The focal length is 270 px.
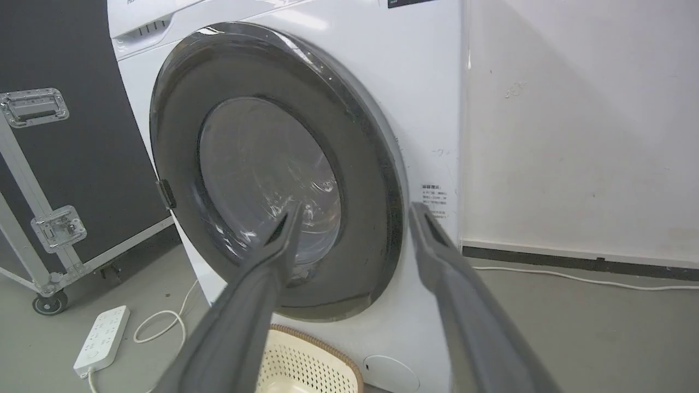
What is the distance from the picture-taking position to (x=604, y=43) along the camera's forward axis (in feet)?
1.928

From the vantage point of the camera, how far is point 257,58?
322mm

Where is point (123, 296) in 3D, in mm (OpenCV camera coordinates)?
(-868, 393, 1002)

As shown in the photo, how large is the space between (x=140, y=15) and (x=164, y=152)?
0.224 meters

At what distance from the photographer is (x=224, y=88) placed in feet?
1.265

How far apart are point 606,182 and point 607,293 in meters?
0.308

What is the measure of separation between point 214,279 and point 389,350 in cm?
43.3

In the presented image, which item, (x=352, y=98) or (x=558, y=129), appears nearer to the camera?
(x=352, y=98)

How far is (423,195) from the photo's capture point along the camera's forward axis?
339 millimetres

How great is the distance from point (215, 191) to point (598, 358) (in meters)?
0.902

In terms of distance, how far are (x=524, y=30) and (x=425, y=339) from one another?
746 millimetres

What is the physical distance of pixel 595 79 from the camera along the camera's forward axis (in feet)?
2.044

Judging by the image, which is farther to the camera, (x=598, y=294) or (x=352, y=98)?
(x=598, y=294)

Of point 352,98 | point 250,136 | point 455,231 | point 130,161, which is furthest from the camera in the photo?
point 130,161

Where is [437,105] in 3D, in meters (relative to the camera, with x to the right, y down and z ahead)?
(0.097, -0.098, 0.292)

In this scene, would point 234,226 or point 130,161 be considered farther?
point 130,161

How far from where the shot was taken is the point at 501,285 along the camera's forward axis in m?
0.802

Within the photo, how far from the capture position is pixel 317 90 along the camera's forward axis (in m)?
0.302

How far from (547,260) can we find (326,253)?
2.588 ft

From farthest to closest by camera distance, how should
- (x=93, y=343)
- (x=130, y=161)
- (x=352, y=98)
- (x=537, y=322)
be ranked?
(x=130, y=161) > (x=93, y=343) > (x=537, y=322) > (x=352, y=98)

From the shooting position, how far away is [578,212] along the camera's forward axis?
74.6cm

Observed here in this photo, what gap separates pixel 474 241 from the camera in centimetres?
90.3

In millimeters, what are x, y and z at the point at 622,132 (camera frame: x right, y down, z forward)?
(686, -156, 639)
